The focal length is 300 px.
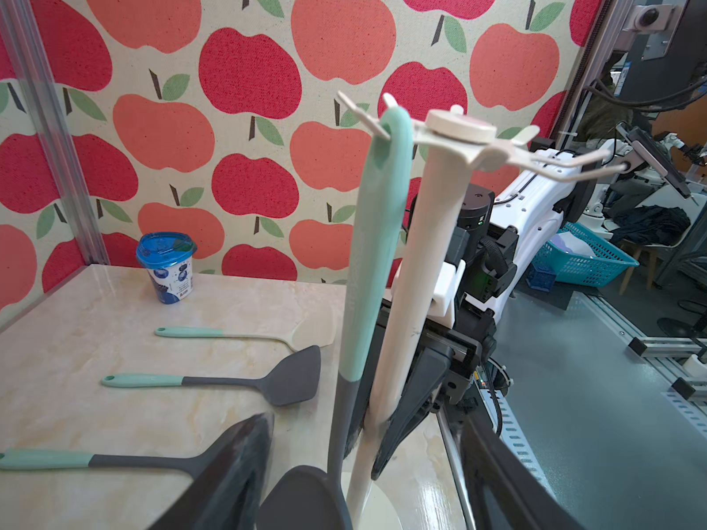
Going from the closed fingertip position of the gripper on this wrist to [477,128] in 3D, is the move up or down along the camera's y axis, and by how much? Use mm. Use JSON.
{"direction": "up", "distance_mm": 93}

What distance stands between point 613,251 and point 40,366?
132.4 centimetres

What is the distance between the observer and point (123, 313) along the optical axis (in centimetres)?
57.1

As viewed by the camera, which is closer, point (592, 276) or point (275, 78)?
point (275, 78)

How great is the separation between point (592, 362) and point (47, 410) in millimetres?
925

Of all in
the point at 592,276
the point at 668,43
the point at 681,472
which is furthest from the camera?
the point at 592,276

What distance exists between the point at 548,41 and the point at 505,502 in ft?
2.472

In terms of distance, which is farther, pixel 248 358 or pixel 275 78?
pixel 275 78

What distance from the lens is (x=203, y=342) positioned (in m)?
0.537

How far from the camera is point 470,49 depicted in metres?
0.552

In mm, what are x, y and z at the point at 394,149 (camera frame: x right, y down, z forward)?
(13, -33, 89)

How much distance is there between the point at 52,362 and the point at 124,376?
122 millimetres

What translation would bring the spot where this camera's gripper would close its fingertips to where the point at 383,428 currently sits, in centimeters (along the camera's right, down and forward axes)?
(1.5, 5.1, 9.9)

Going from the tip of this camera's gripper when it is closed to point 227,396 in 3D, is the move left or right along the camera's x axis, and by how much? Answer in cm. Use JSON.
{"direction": "left", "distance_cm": 19.3}

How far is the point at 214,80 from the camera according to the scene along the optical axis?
56.2 cm

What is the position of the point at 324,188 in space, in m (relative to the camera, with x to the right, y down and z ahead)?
(-0.062, -0.162, 0.669)

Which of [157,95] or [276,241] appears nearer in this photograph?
[157,95]

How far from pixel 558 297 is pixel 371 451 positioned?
31.92 inches

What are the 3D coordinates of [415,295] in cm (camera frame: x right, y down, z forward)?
(3.1, 1.4, 14.4)

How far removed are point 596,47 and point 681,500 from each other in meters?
0.718

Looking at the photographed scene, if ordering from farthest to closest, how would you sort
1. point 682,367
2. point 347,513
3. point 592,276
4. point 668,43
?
point 592,276
point 682,367
point 668,43
point 347,513

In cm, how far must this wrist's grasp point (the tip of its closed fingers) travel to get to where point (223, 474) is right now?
4.3

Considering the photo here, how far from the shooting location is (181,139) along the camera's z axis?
0.614m

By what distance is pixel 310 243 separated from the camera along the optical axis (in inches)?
29.02

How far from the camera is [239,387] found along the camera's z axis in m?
0.472

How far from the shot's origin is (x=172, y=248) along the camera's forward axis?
0.561 m

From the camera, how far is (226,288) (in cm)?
66.3
